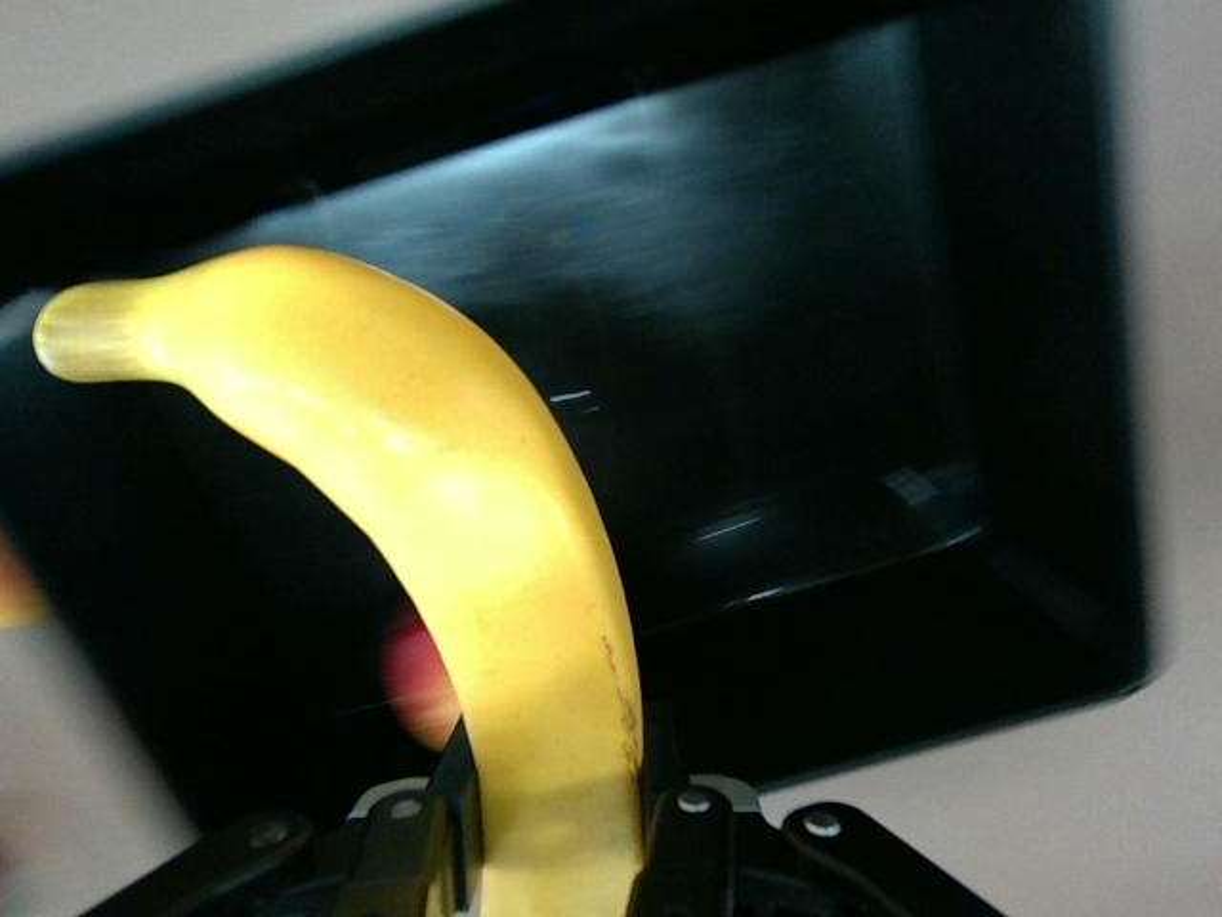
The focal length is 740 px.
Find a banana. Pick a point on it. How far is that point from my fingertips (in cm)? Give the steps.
Where the fingertips would meet: at (570, 746), depth ≈ 16.4 cm
Banana: at (367, 383), depth ≈ 11.0 cm
Ahead = object depth − fingertip depth = 11.0 − 16.4 = -5.4 cm
Right of the fingertips ≈ -2.7 cm
Down from the fingertips ≈ -7.5 cm
Distance = √(ahead² + right² + down²) = √((-5.4)² + (-2.7)² + (-7.5)²) = 9.6 cm
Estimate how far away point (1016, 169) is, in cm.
22.7
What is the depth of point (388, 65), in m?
0.185
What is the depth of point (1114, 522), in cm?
23.6
